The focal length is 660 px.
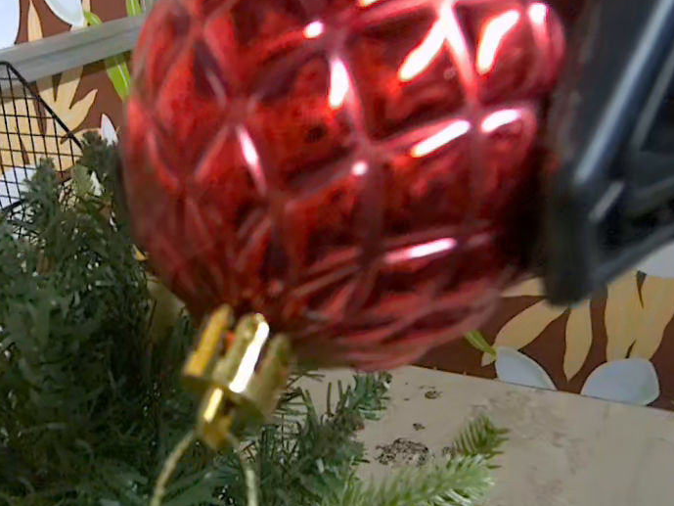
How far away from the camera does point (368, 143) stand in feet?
0.214

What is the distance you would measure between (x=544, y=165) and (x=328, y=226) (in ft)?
0.071

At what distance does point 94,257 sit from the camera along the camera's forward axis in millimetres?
195

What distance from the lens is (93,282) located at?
189mm

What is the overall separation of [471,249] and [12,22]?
0.660 metres

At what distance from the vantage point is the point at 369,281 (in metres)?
0.070

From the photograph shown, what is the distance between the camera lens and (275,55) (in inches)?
2.57

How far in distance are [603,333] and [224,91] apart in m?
0.803

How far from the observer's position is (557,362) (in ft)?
2.756

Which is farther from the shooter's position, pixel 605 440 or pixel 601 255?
pixel 605 440

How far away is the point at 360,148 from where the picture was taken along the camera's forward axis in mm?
65

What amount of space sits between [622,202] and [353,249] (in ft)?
0.100

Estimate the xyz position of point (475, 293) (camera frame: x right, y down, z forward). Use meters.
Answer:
(0.014, 0.004, 0.076)

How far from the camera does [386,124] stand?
0.066 metres

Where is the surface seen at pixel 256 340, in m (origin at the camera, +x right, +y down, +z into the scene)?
(-0.009, 0.009, 0.073)

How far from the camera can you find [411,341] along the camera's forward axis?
7.8cm

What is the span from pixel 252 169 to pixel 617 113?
0.116ft

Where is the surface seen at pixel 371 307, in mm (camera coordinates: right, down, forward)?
(3, 6, 72)
